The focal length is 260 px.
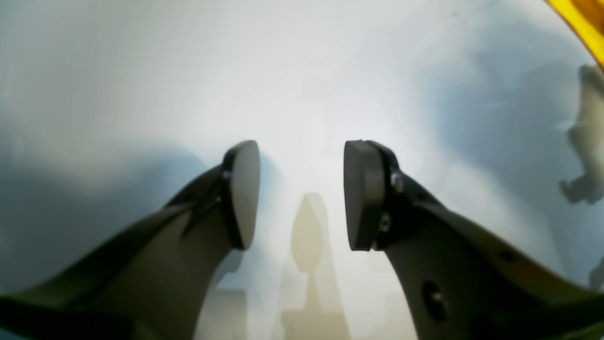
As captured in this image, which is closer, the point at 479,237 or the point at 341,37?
the point at 479,237

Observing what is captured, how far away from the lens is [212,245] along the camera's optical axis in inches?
3.38

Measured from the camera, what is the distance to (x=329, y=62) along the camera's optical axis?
0.604ft

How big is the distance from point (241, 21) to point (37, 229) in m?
0.19

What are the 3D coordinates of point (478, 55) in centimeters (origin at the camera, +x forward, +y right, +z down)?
(18.8, 12.7, -8.7)

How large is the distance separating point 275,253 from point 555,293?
0.455ft

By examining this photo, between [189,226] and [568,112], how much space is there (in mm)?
256

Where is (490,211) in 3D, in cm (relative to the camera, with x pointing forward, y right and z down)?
(17.1, 12.3, 2.6)

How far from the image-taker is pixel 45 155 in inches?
6.61

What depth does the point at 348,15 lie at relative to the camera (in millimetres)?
190

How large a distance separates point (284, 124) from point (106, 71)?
13.1 centimetres

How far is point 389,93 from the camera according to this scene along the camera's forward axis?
7.12 inches

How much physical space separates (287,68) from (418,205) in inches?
5.66

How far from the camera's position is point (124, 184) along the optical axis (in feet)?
0.55

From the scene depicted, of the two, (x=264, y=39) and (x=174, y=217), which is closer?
(x=174, y=217)

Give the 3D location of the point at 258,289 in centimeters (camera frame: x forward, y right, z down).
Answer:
(16.1, -3.0, 7.4)

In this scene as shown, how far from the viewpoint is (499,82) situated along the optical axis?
185mm

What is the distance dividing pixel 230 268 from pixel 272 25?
17.3 centimetres

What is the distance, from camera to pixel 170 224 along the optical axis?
2.65 inches

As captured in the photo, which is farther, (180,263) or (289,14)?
(289,14)

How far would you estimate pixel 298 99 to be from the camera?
0.18m
